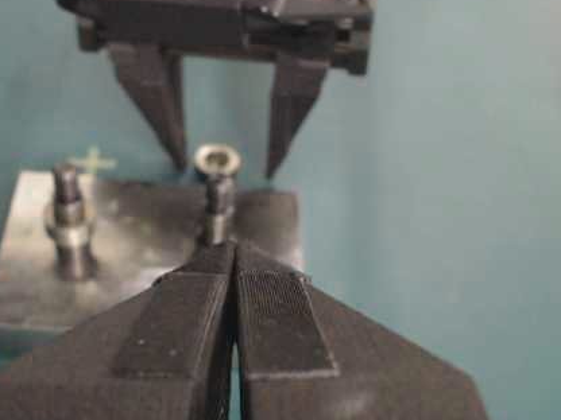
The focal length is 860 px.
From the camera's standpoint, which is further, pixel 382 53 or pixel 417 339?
pixel 382 53

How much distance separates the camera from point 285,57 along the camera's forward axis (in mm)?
384

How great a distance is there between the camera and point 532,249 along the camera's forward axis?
442 mm

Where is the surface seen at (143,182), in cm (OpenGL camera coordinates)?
(-6.6, 1.3, -41.4)

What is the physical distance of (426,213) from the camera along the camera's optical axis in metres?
0.452

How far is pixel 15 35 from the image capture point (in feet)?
1.690

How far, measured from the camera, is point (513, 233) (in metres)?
0.449

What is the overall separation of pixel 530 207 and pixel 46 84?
27.8 centimetres

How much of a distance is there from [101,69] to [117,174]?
0.089 meters

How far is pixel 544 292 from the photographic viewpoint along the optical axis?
42.3cm

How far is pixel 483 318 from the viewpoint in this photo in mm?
408

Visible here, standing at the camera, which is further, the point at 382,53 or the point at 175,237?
the point at 382,53

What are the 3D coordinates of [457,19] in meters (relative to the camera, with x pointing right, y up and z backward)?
(0.119, 0.128, -0.581)

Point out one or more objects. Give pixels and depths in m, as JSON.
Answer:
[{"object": "shaft", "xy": [70, 232], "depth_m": 0.362}]

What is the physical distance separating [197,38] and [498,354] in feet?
0.643

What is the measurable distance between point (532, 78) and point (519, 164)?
84mm

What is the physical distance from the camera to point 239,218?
41.1 cm
